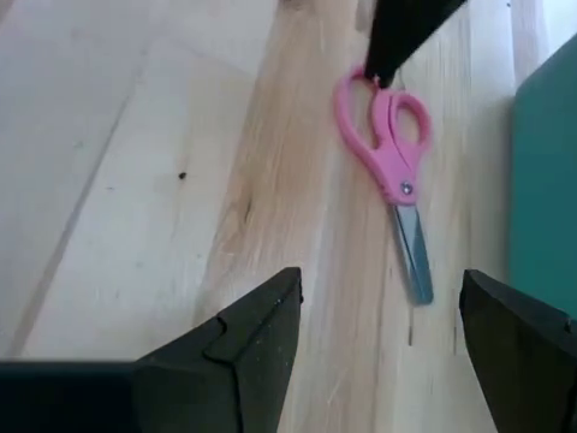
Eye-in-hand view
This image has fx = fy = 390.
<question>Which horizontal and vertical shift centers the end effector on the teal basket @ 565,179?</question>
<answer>Right: 9.8 centimetres, then up: 0.7 centimetres</answer>
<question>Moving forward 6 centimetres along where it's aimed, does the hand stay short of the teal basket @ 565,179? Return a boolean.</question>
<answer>True</answer>
